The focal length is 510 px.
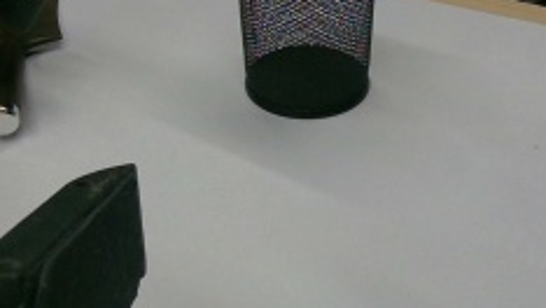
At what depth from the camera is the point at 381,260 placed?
0.229 meters

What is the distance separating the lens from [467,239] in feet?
0.770

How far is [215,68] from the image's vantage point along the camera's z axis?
0.364 m

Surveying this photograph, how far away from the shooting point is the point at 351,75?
30.5cm

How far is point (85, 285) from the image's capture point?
0.073 meters

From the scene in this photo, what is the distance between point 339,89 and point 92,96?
0.535 feet

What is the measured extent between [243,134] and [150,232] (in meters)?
0.086

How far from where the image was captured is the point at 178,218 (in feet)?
0.836

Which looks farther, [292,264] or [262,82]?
[262,82]

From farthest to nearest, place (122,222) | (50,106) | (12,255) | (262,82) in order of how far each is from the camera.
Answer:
1. (50,106)
2. (262,82)
3. (122,222)
4. (12,255)

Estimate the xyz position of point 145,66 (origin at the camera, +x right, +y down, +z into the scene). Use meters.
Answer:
(-0.090, -0.063, 0.371)

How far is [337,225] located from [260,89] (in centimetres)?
11.0

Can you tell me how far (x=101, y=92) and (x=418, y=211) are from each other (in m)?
0.221

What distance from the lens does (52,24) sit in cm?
41.6

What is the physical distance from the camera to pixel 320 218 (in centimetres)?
25.0

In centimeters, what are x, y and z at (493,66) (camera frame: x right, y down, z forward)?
(15.8, -6.2, 35.2)

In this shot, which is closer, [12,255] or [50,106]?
[12,255]

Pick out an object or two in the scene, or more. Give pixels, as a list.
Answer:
- mesh cup (306, 8)
